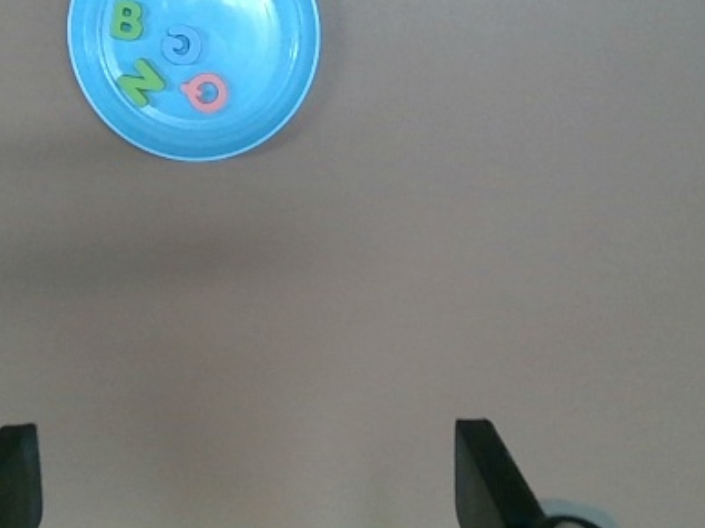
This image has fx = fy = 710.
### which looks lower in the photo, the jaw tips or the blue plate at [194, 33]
the jaw tips

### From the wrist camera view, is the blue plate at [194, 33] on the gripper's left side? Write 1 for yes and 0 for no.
1

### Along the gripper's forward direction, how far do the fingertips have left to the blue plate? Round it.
17 inches

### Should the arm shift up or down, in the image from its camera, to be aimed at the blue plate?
up

